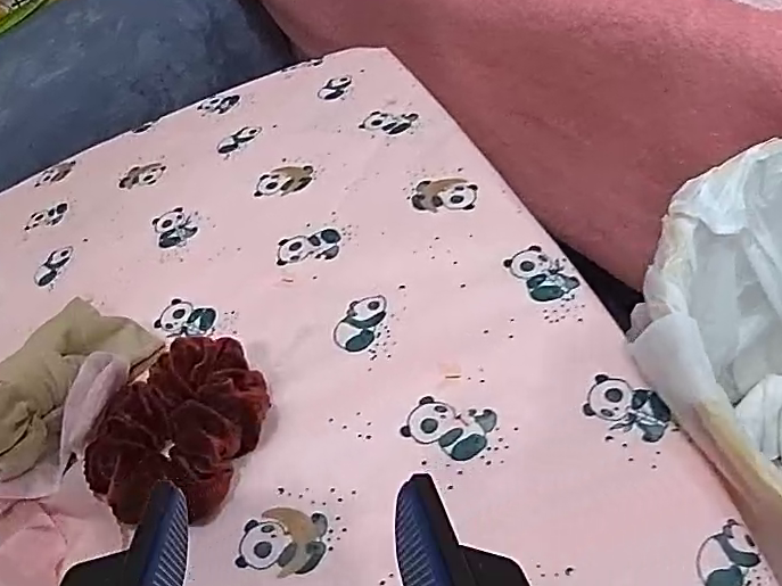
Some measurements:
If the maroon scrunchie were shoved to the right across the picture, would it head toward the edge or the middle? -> The middle
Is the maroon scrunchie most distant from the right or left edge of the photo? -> Right
